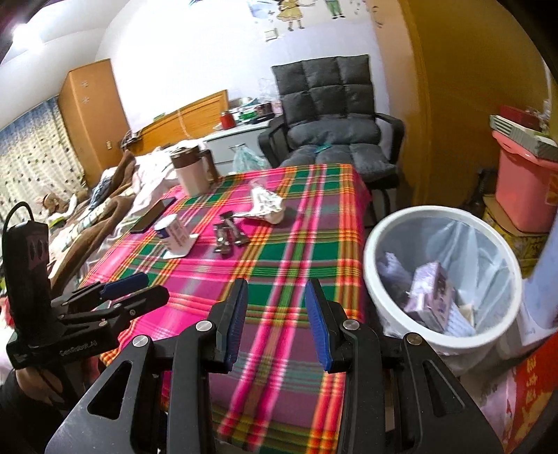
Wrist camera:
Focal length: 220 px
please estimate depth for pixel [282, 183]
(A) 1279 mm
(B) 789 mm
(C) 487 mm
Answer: (C)
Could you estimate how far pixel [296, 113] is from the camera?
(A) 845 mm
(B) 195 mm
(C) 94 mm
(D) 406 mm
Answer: (A)
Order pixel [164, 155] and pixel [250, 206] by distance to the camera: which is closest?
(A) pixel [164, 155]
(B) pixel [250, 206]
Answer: (B)
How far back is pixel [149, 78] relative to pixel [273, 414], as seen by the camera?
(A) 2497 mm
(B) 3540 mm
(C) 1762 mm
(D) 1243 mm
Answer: (D)
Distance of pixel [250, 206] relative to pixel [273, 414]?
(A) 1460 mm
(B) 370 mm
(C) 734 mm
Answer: (B)
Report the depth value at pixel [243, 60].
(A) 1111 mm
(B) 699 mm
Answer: (A)
